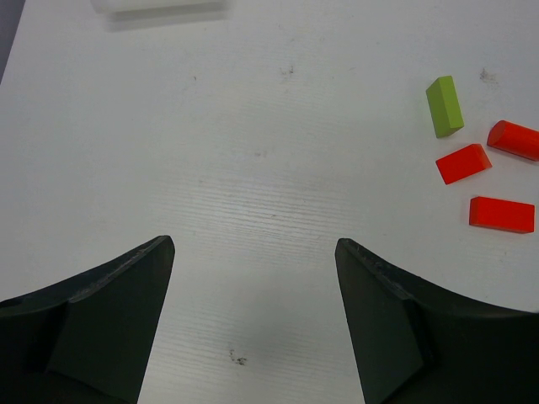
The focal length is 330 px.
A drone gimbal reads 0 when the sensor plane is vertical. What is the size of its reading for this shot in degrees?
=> roughly 80 degrees
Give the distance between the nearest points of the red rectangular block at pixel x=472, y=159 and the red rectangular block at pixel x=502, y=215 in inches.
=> roughly 0.8 inches
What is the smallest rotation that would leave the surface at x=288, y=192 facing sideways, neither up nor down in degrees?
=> roughly 90 degrees
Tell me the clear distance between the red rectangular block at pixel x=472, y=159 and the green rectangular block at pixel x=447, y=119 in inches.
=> roughly 0.6 inches
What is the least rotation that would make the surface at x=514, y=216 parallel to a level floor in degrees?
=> roughly 0 degrees
